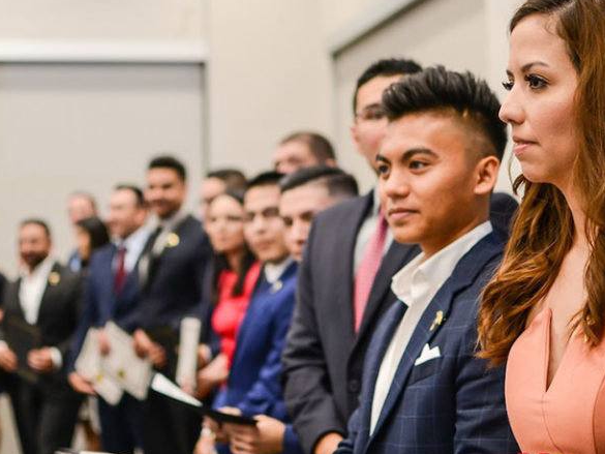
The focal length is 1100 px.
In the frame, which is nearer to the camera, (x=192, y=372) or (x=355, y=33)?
(x=192, y=372)

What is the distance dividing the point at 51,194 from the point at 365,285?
5.84m

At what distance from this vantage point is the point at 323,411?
253cm

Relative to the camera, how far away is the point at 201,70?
794 centimetres

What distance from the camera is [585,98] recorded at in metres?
1.43

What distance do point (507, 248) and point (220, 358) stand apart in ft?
7.97

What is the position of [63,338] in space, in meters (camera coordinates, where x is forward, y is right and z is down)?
(5.75, -1.26, 0.59)

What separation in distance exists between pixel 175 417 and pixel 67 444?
1.33m

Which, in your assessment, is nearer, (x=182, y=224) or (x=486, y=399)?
(x=486, y=399)

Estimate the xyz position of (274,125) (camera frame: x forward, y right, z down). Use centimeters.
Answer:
(767, -20, -70)

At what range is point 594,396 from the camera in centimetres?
135

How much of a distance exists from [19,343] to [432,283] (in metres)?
4.29

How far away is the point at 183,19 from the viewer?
7.97 metres

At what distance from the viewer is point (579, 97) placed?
1430 millimetres

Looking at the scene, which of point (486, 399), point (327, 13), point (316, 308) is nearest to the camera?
point (486, 399)

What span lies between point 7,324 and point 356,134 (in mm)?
3571

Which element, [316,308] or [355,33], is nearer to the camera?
[316,308]

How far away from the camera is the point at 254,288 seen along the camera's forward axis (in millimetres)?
3649

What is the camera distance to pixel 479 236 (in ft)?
6.77

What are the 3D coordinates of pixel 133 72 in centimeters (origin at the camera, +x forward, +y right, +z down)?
(800, -123, -112)

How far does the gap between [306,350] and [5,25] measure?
19.4 ft

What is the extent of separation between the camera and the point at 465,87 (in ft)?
7.11

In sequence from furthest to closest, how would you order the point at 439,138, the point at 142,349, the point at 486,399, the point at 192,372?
1. the point at 142,349
2. the point at 192,372
3. the point at 439,138
4. the point at 486,399
